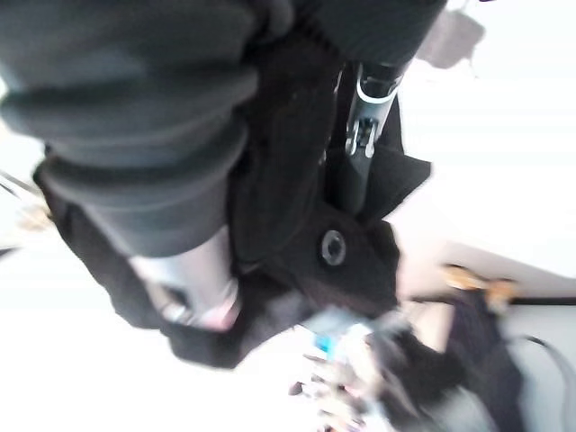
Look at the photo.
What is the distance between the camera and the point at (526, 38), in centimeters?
40.6 centimetres
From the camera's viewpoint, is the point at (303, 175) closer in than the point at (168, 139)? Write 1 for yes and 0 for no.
0
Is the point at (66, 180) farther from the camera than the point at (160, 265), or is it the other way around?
The point at (160, 265)
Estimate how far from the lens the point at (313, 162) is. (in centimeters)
12.9 centimetres
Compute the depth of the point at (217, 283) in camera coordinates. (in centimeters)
14.7 centimetres
